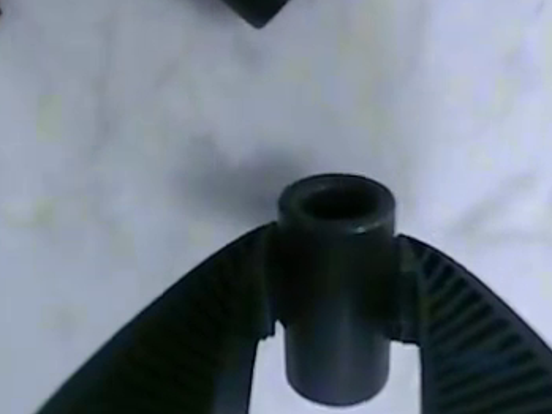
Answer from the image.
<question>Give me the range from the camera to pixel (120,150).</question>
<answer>Around 12.8 centimeters</answer>
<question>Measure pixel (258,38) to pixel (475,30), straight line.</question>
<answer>Around 3.7 centimeters</answer>
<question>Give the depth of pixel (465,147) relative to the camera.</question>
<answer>Around 12.8 centimeters</answer>
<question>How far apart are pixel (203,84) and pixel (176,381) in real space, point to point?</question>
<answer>Around 5.2 centimeters</answer>
